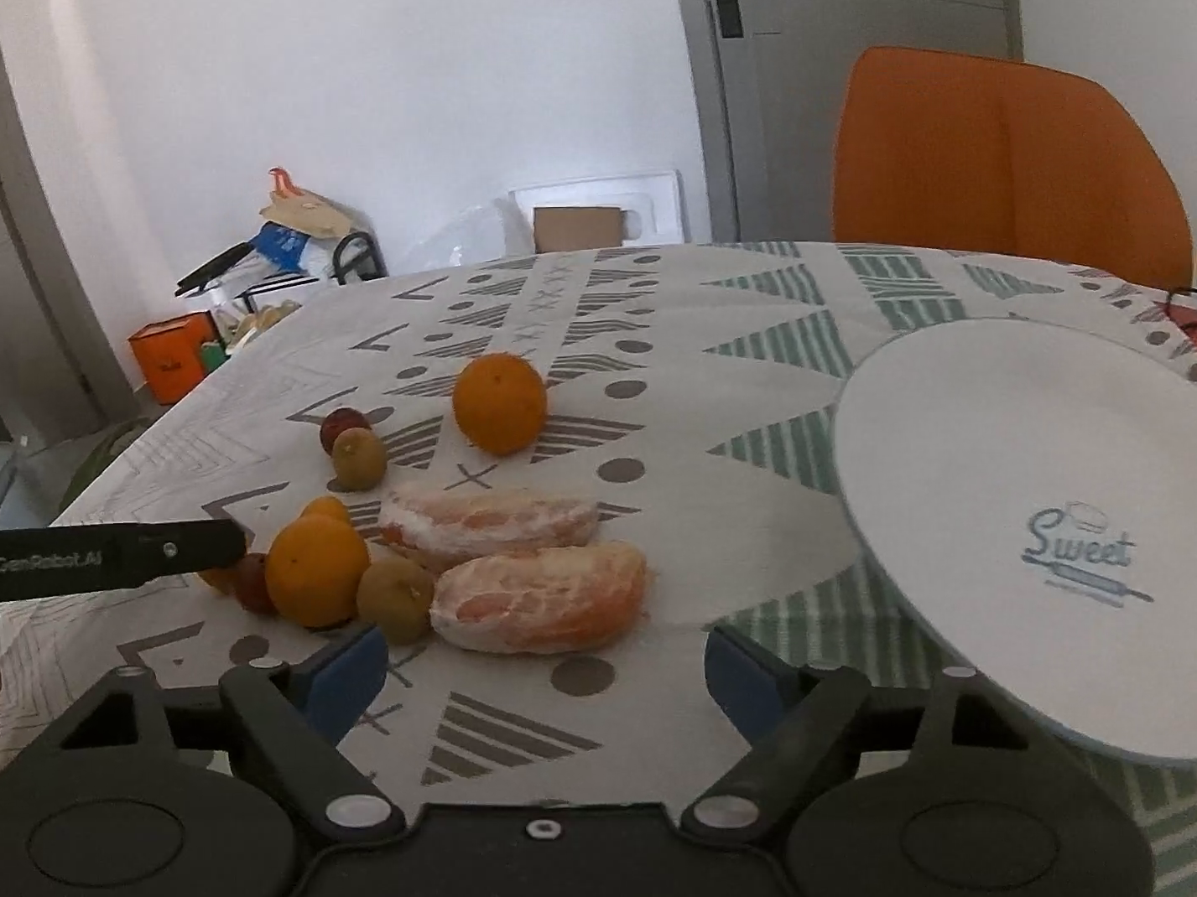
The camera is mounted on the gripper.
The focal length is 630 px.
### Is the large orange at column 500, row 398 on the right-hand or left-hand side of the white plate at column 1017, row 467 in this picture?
Left

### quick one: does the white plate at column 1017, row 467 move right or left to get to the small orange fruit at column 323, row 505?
Left

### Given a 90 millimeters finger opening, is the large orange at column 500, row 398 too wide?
No

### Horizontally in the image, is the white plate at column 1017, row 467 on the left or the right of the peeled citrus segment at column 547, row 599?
Right

